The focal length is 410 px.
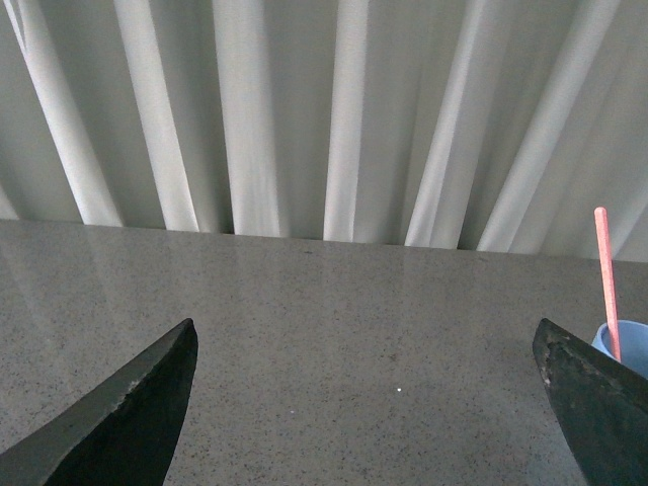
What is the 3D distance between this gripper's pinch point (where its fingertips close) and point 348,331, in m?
0.402

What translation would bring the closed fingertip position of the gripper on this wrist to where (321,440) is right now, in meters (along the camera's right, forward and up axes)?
(-0.011, 0.266, -0.155)

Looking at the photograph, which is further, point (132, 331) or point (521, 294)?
point (521, 294)

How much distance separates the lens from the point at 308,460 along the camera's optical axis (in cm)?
35.2

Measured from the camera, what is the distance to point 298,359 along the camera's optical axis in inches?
17.84

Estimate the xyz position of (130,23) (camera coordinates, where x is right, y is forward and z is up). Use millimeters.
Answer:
(-246, 508, 286)

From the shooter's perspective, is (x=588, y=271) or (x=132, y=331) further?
(x=588, y=271)

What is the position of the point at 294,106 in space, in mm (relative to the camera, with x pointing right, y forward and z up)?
(-42, 580, 204)

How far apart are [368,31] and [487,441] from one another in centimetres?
47.0

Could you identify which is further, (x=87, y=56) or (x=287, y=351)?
(x=87, y=56)

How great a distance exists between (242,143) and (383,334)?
33.6cm

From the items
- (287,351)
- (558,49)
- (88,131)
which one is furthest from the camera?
(88,131)

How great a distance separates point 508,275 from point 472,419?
0.922 ft

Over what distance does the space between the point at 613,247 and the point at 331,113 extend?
0.496 metres

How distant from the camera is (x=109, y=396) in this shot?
7.1 centimetres

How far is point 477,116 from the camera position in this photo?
0.528 m

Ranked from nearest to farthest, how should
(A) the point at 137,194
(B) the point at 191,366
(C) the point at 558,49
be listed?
1. (B) the point at 191,366
2. (C) the point at 558,49
3. (A) the point at 137,194

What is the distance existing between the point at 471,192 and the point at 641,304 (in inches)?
10.79

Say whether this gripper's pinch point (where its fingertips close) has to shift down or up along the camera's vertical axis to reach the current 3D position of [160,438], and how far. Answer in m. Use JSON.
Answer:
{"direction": "down", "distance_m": 0.017}

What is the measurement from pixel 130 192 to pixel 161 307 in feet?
0.903

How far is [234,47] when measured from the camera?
510 millimetres

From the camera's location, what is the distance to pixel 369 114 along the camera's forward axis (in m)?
0.554

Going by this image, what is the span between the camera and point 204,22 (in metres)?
0.534

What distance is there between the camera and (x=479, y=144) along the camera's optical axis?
557 mm

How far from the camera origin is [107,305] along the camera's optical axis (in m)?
0.528

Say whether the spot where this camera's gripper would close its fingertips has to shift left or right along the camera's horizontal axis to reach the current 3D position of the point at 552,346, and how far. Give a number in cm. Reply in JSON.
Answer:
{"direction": "right", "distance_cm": 4.3}

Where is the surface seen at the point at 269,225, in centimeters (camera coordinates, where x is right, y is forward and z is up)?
(-8.9, 67.5, 3.9)
